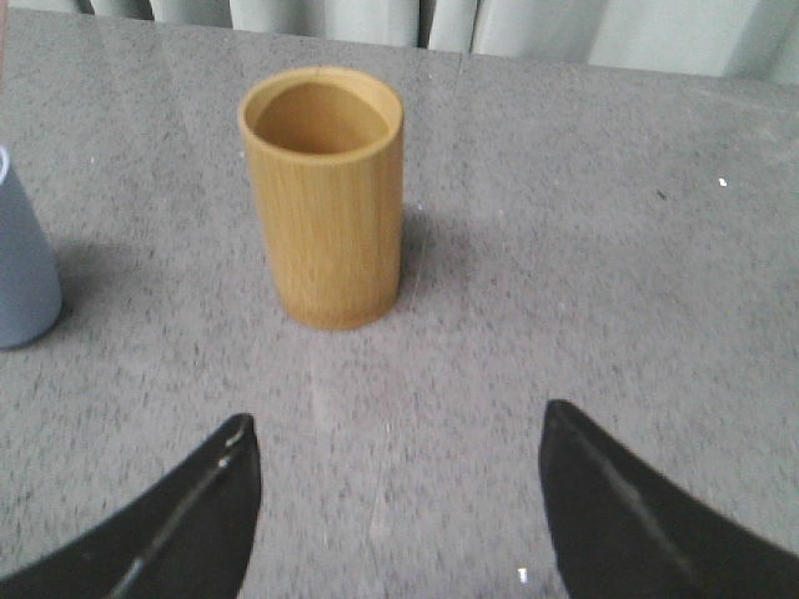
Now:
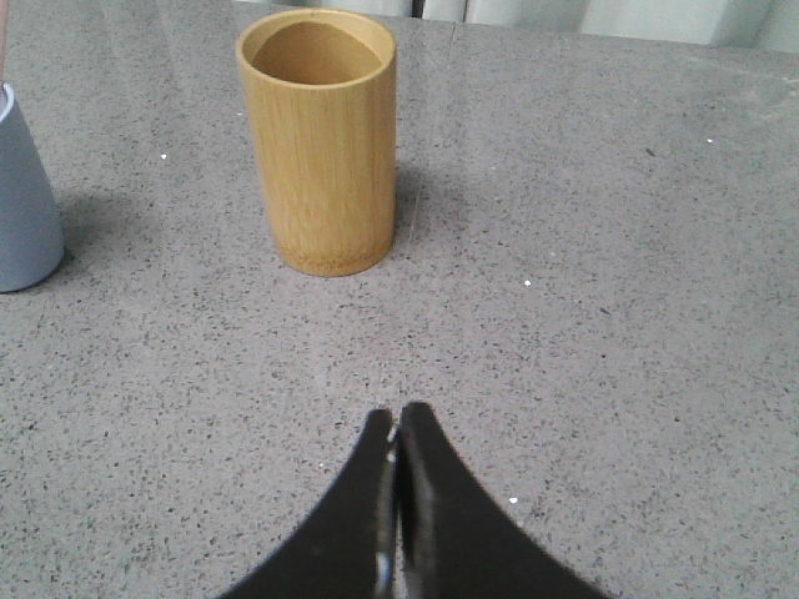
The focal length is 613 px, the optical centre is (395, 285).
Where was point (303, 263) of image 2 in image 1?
[307, 318]
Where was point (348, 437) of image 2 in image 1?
[353, 508]
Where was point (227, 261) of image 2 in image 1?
[229, 314]
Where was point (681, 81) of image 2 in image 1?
[691, 117]
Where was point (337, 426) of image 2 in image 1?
[341, 495]
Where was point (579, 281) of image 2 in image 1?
[590, 336]
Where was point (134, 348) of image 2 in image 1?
[133, 410]
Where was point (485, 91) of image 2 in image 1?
[491, 128]
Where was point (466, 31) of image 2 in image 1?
[472, 63]
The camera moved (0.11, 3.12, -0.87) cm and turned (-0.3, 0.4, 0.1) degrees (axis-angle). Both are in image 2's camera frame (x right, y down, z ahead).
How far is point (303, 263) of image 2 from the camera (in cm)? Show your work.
Match in image 1: (307, 318)
Lens distortion: small
With the camera's turn undone = (307, 318) rotated by (0.3, -0.4, -0.1) degrees = (303, 315)
Disparity in y = 315 - 263 = 52 px
Pixels from centre = 315 - 285 = 30 px
Depth = (focal length * move down - pixels from centre * move ahead) / disparity = (613 * 3.12 - 30 * (-0.87)) / 52 = (1912.56 - (-26.1)) / 52 = 1938.66 / 52 = 37.3 cm
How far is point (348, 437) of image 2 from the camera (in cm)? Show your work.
Match in image 1: (353, 508)
Lens distortion: small
With the camera's turn undone = (353, 508) rotated by (0.3, -0.4, -0.1) degrees = (349, 505)
Disparity in y = 505 - 437 = 68 px
Pixels from centre = 505 - 285 = 220 px
Depth = (focal length * move down - pixels from centre * move ahead) / disparity = (613 * 3.12 - 220 * (-0.87)) / 68 = (1912.56 - (-191.4)) / 68 = 2103.96 / 68 = 30.9 cm
